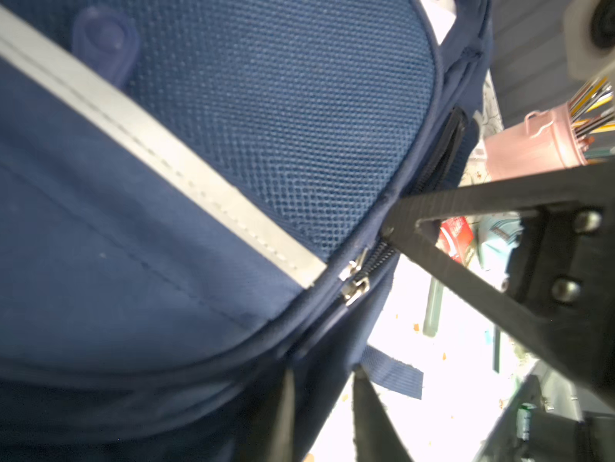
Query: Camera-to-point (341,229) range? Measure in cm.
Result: ~9.3 cm
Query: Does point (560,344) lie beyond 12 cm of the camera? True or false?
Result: false
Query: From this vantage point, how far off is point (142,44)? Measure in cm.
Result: ~6.3 cm
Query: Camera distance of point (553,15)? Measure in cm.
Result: ~49.0 cm
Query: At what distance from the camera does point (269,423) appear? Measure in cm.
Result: ~6.7 cm
